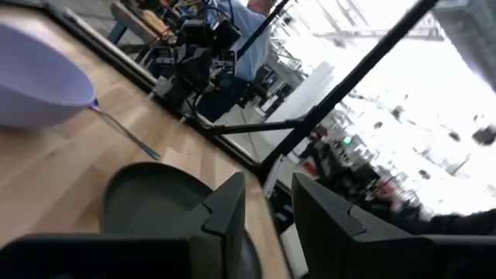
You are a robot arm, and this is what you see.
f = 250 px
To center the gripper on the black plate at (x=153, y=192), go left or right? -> For alignment with the black plate at (x=153, y=192), the direction of travel is left.
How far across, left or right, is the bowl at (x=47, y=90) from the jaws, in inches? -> The left/right displacement of the bowl at (x=47, y=90) relative to the tool tip is 11.4 in left.
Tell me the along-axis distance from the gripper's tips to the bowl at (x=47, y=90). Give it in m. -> To be level with the bowl at (x=47, y=90), the gripper must still advance 0.249 m.
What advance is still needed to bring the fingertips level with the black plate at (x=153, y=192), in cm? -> Depth-wise, along the approach, the black plate at (x=153, y=192) lies in front of the fingers by 23.6 cm.
